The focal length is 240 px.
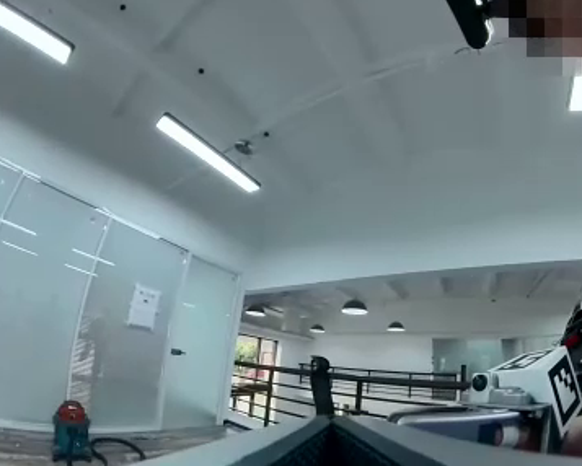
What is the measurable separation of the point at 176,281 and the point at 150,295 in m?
0.40

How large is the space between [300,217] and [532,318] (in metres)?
5.84

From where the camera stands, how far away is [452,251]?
7.579 feet

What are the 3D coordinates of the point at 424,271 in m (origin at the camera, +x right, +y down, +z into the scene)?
(1.426, 0.361, 2.388)

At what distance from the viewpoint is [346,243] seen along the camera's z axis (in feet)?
10.43

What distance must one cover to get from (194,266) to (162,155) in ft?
5.22

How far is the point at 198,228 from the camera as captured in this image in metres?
3.52

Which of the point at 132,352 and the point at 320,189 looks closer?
the point at 132,352

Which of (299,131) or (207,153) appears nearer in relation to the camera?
(207,153)

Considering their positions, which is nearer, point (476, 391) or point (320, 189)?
point (476, 391)

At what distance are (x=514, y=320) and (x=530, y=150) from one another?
428.6cm

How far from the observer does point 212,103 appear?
9.385 feet

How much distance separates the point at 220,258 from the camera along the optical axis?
12.218 feet

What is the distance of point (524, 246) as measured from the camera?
188.1 centimetres

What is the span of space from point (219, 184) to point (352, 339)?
4.67 m

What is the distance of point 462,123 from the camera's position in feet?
8.38

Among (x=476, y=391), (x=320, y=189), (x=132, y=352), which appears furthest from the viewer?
(x=320, y=189)

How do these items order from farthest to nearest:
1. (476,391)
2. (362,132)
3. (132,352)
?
(362,132) → (132,352) → (476,391)

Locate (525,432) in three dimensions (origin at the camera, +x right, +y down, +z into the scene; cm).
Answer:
(17.5, 13.8, 9.2)

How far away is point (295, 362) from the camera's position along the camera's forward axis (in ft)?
17.72

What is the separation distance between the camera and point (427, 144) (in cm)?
290.5

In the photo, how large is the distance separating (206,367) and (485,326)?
6.02 meters

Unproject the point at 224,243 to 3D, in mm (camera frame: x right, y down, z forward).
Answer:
(-1032, 142, 3838)
